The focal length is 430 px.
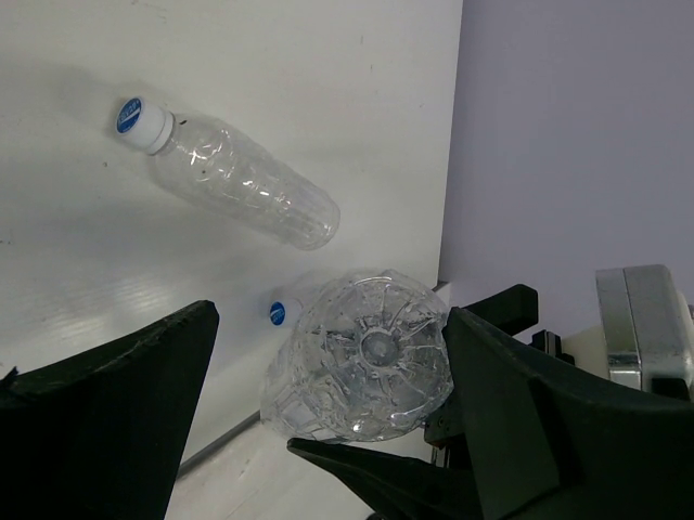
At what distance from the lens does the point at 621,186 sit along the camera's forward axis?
65.8 centimetres

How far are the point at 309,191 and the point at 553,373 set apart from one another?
1.313 feet

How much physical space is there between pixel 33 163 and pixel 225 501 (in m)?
0.37

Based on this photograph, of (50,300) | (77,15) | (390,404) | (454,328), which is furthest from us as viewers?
(50,300)

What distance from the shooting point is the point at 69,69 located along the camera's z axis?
257mm

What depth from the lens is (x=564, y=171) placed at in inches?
27.50

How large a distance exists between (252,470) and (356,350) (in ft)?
1.25

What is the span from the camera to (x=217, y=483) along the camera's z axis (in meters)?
0.43

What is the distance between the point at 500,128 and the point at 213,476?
2.225ft

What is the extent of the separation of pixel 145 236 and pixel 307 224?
0.619 feet

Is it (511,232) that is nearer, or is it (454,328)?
(454,328)

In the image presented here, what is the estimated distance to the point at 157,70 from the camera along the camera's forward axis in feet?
0.98

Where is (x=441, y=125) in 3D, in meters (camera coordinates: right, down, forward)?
(0.157, -0.229, 0.701)

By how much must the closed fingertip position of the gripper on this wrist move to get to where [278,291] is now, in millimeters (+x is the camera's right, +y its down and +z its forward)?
(-68, 13, 309)

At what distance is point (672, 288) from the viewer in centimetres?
14.8

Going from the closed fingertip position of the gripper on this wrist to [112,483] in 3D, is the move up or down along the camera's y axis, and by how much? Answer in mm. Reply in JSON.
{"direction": "down", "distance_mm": 29}

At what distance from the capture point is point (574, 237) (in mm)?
718

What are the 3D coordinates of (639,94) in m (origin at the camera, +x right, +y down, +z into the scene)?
(0.425, -0.246, 0.613)

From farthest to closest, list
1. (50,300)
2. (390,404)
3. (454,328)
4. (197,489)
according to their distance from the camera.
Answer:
(197,489), (50,300), (390,404), (454,328)

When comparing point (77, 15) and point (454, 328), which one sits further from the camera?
point (77, 15)

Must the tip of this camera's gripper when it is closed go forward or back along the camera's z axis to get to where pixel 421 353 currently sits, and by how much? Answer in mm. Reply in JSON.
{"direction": "forward", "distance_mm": 21}

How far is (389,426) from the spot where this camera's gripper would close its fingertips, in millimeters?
59

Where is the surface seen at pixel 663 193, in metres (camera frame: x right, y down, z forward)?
(0.472, -0.106, 0.629)

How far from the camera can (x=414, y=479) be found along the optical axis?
185 mm

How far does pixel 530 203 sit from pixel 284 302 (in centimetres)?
50.2

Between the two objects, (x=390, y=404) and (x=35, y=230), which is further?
(x=35, y=230)

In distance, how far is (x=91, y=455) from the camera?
0.08 meters
